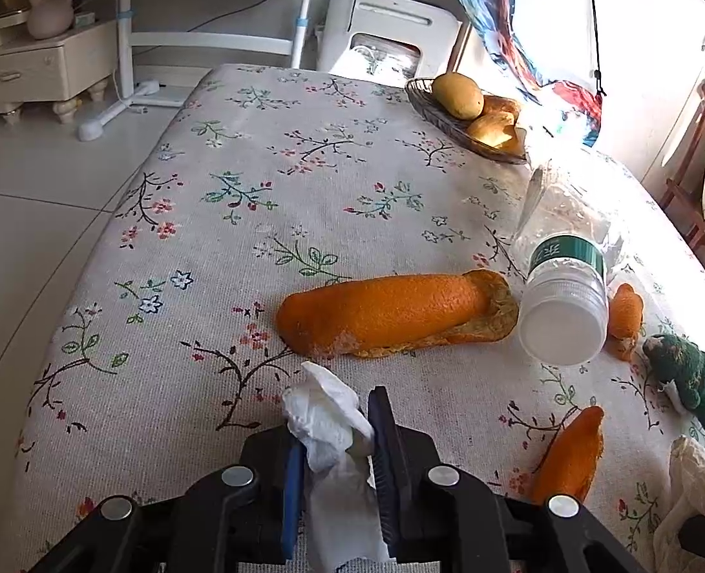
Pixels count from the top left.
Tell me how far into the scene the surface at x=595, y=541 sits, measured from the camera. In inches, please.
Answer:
roughly 2.1 inches
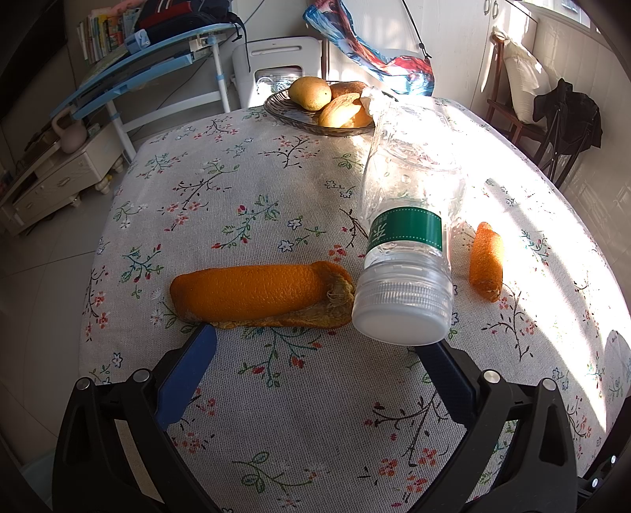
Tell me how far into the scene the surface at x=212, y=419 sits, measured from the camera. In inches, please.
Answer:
roughly 3.3 inches
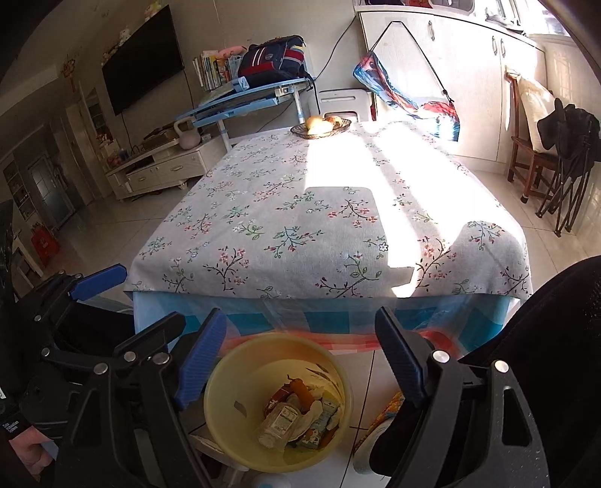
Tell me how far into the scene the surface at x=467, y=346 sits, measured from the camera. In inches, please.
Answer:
roughly 8.7 inches
